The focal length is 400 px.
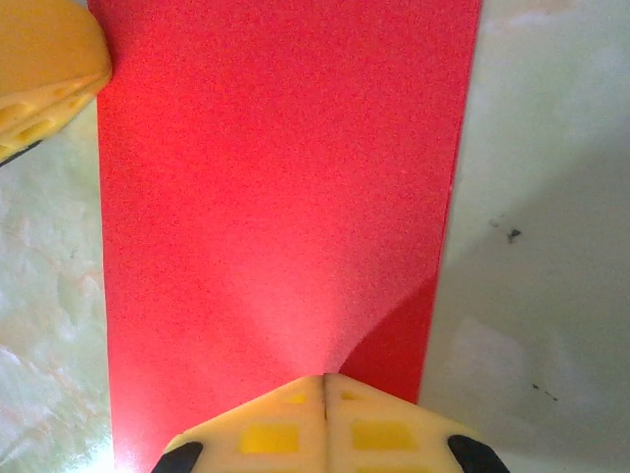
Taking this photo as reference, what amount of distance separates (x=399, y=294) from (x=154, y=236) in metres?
0.072

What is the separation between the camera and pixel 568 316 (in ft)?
0.212

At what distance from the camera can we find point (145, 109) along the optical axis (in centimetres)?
10.3

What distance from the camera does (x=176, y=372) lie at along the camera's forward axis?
123 millimetres

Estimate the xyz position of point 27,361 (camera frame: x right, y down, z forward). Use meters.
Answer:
(-0.131, 0.057, 0.179)

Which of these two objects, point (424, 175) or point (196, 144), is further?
point (196, 144)

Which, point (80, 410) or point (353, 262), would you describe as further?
point (80, 410)

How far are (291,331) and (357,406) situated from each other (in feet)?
0.087

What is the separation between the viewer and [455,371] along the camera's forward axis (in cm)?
7.7

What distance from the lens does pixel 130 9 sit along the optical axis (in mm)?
97

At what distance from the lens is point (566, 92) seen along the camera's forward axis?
5.8 centimetres

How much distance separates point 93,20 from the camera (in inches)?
3.88

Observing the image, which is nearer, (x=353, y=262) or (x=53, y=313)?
(x=353, y=262)

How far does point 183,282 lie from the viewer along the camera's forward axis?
111 millimetres

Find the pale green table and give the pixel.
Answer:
(549, 197)

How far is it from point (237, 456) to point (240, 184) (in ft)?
0.184

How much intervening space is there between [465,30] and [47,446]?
24.2 cm

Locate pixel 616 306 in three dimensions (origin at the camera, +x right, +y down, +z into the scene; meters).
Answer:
(0.047, 0.011, 0.061)
